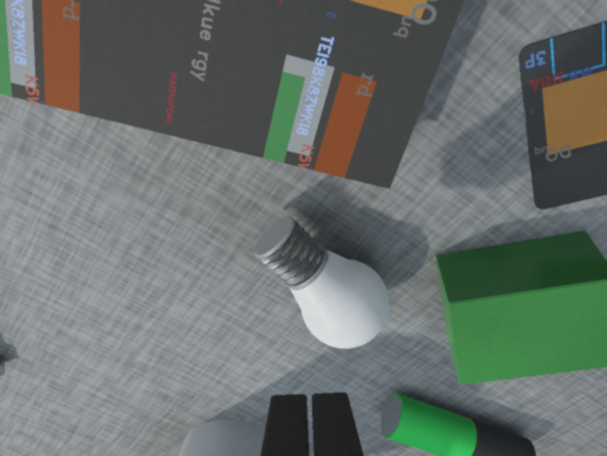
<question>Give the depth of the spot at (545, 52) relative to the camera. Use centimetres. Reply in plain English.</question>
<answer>The spot at (545, 52) is at a depth of 14.1 cm.</answer>
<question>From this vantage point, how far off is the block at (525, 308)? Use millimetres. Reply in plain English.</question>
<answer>The camera is separated from the block at (525, 308) by 160 mm.</answer>
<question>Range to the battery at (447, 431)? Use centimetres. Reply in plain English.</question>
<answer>The distance from the camera to the battery at (447, 431) is 21.3 cm.</answer>
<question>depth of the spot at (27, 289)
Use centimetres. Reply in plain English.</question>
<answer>Looking through the camera, the spot at (27, 289) is about 19.9 cm away.</answer>
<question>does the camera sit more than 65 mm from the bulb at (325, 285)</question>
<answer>yes</answer>
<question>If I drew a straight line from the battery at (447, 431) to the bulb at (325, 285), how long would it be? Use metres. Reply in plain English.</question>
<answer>From the battery at (447, 431) to the bulb at (325, 285) it is 0.097 m.</answer>
